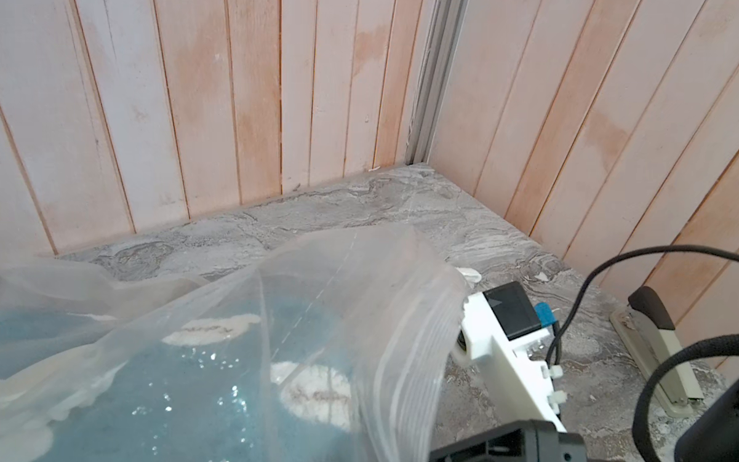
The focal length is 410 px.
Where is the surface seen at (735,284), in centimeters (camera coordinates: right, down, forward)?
(44.7, 6.0, 44.7)

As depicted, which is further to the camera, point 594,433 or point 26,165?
point 26,165

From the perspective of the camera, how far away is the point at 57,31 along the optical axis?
410 millimetres

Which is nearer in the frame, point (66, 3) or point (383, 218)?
point (66, 3)

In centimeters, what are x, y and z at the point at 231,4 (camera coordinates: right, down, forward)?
(-14.0, -22.0, 48.6)

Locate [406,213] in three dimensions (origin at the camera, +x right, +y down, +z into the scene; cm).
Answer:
(5.9, -2.1, 62.1)

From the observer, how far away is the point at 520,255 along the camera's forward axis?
23.09 inches

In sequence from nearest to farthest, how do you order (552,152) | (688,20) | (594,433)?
(594,433) → (688,20) → (552,152)

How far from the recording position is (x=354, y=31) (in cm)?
59.1

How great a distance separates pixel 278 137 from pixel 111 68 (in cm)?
19.2

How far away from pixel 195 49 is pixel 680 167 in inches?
22.43

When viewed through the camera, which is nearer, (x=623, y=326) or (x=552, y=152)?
(x=623, y=326)

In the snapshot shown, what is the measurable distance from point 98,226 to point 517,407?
0.483 metres

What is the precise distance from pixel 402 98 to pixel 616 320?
0.456 metres

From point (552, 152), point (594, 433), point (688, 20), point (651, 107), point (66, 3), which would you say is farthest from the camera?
point (552, 152)

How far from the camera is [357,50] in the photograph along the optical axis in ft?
1.993

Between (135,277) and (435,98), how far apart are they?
504 mm

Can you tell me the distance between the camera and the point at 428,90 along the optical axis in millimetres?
711

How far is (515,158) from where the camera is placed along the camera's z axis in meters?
0.642

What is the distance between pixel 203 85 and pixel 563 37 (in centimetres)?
45.1

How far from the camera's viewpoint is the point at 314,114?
2.001 ft

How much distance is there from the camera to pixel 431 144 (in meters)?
0.758

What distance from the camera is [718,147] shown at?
0.442 meters
